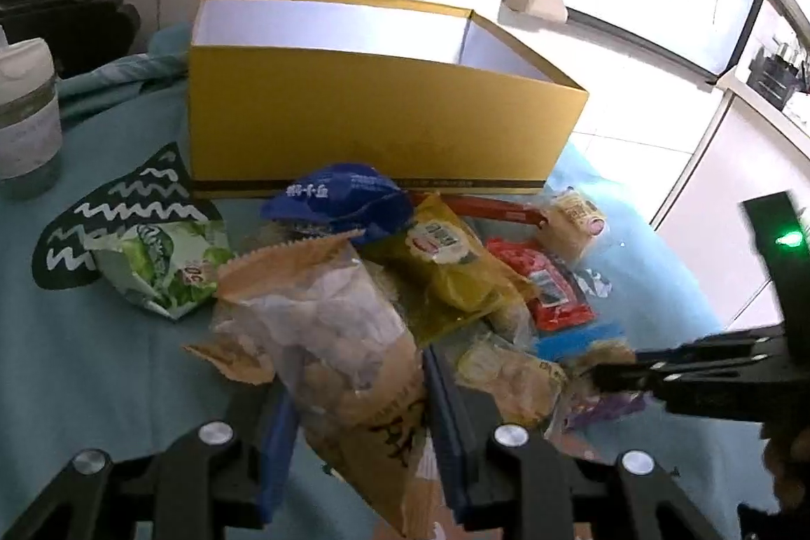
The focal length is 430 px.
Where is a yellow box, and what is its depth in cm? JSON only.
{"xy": [301, 78], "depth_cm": 26.0}
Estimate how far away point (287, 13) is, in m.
0.421
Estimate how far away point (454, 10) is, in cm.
46.2
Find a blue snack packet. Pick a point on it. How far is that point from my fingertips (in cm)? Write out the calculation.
Where the fingertips would meet: pixel (359, 357), depth ≈ 13.1 cm
Blue snack packet: pixel (344, 195), depth ≈ 25.0 cm
Ahead = object depth − fingertip depth = 25.0 − 13.1 = 11.9 cm
Right of the fingertips ≈ -0.9 cm
Down from the fingertips ≈ -6.4 cm
Straight-line distance = √(ahead² + right² + down²) = √(11.9² + (-0.9)² + (-6.4)²) = 13.5 cm
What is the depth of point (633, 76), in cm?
68.4
